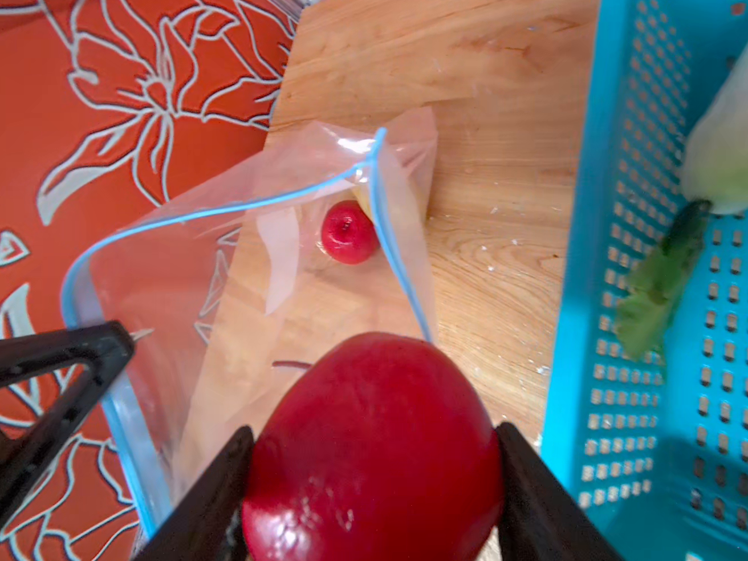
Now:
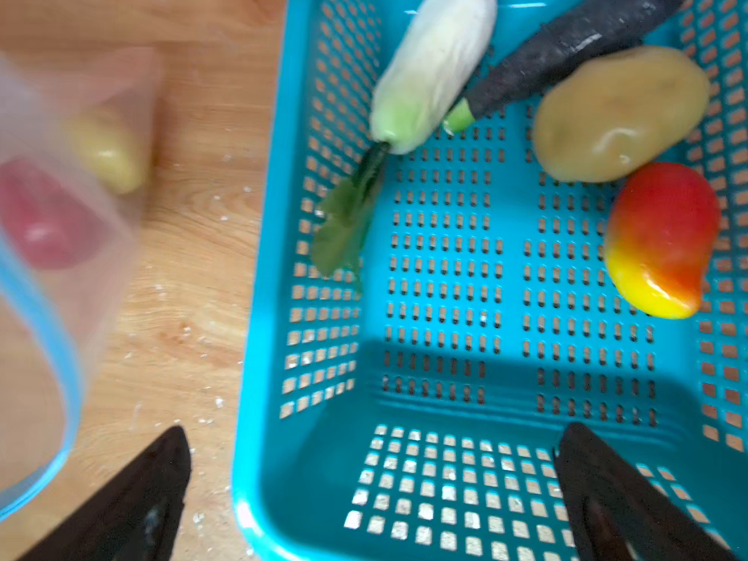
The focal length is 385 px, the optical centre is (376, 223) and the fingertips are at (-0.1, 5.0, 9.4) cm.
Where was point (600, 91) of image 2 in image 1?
out of view
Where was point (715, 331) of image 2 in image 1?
out of view
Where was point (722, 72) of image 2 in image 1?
out of view
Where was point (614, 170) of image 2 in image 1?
out of view
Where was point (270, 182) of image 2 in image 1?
[572, 251]
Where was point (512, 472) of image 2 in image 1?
out of view
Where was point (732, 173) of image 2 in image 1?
out of view
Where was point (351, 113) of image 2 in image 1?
[656, 168]
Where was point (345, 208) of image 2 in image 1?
[655, 282]
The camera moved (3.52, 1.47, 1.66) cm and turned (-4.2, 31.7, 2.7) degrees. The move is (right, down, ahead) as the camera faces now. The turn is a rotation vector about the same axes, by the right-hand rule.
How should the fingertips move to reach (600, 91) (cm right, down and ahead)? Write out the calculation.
Match in image 1: out of view, so can't triangulate
Depth by eye ≈ 21.5 cm
Right of the camera ≈ 12.6 cm
Down from the camera ≈ -6.9 cm
Offset = (right, down, depth) − fingertips = (12.6, -6.9, 21.5) − (-0.1, 5.0, 9.4) = (12.7, -11.9, 12.1) cm
Is that point where the fingertips would close? no
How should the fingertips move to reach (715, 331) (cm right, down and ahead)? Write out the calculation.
Match in image 1: out of view, so can't triangulate
Depth by eye ≈ 21.1 cm
Right of the camera ≈ 18.7 cm
Down from the camera ≈ 5.6 cm
Offset = (right, down, depth) − fingertips = (18.7, 5.6, 21.1) − (-0.1, 5.0, 9.4) = (18.8, 0.6, 11.7) cm
Is that point where the fingertips would close? no
